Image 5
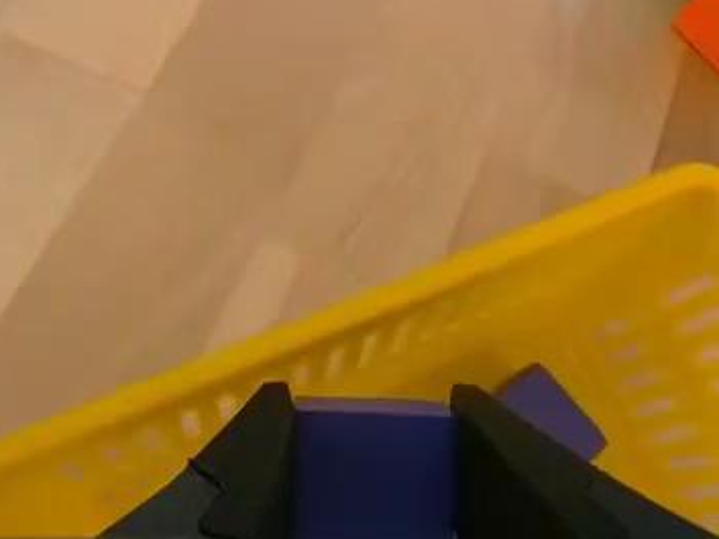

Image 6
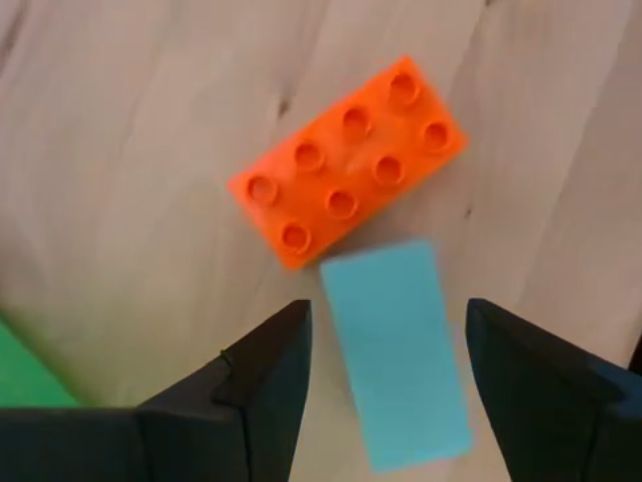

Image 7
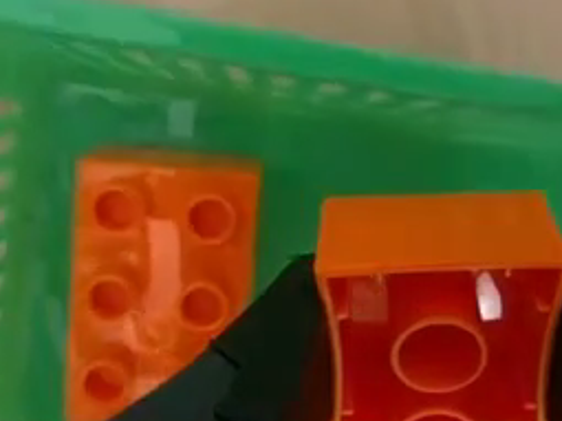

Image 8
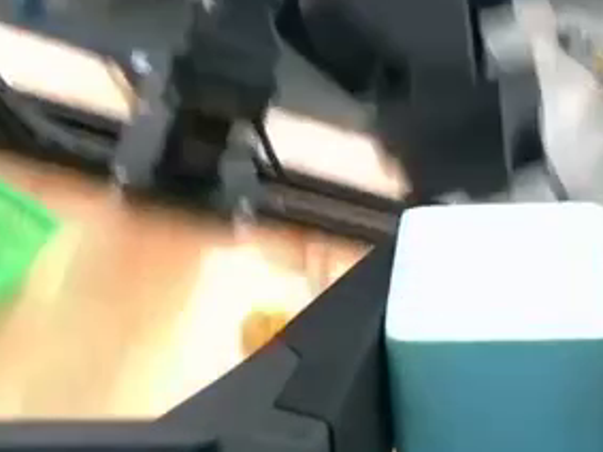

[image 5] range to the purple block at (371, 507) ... 9 centimetres.
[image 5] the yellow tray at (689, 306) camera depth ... 14 centimetres.
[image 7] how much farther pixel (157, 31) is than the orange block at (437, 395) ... 2 centimetres.
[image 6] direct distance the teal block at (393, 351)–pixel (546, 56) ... 11 centimetres.
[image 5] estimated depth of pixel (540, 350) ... 16 centimetres.
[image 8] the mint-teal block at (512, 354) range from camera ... 8 centimetres.
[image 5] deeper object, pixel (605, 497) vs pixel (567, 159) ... Pixel (567, 159).
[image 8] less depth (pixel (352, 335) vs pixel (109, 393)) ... Pixel (352, 335).
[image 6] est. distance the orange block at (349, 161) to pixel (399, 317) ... 5 centimetres.
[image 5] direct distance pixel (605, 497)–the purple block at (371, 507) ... 3 centimetres.
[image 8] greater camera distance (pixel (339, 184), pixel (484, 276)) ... Pixel (339, 184).
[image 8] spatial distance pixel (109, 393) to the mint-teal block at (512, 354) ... 44 centimetres.
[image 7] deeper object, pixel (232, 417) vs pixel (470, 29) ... Pixel (470, 29).
